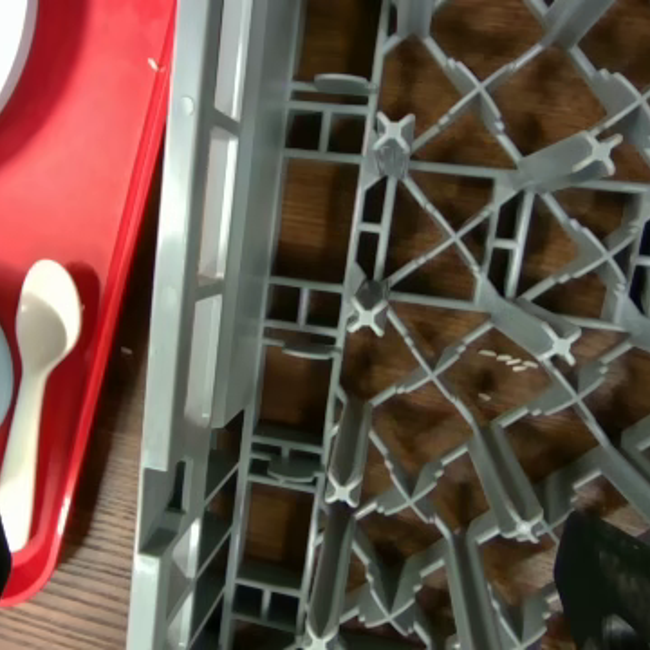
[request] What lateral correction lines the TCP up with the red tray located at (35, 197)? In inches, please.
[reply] Should be 4.6 in to the left.
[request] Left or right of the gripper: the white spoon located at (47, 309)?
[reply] Should be left.
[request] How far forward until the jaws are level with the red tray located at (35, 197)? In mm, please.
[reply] 205 mm or so.
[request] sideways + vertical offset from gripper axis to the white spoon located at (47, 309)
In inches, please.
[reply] Shift 4.3 in to the left and 1.5 in down.
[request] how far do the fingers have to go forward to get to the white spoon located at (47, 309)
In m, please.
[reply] 0.182 m ahead.
